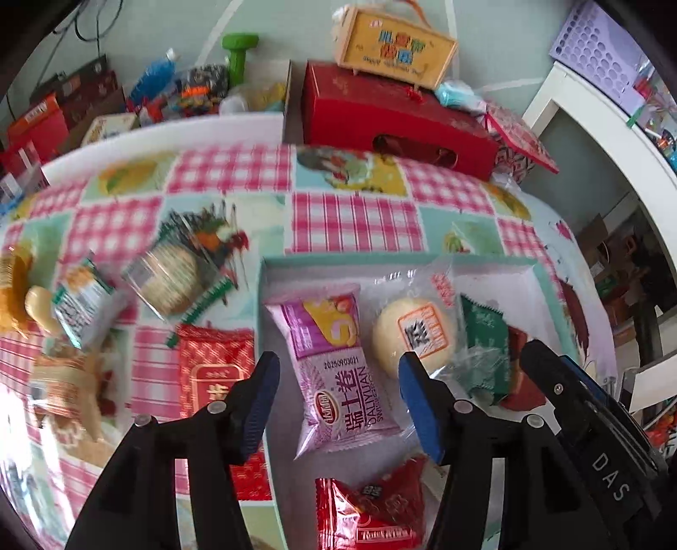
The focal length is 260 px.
- Checking: how far is the crinkly purple Swiss-roll packet seen at (339, 372) from my camera right now in mm? Tell me briefly.
- 134 millimeters or so.
- Tell me how far into the scene point (215, 282) sits, measured from the camera. I need it in mm. Tell me briefly.
- Point (215, 282) sits about 176 millimeters away.
- how far away is point (541, 195) from the camera in this shot
I need it in mm. Tell me briefly.
- Close to 748 millimeters.
- How far is point (416, 263) from me, looking through this camera in mm? Tell me briefly.
- 202 millimeters or so.
- For this image, determine the depth of point (428, 212). I need it in mm. Tell me briefly.
- Roughly 253 millimeters from the viewpoint.
- Is point (500, 226) set back farther from the camera than point (386, 497)? True or false?
- True
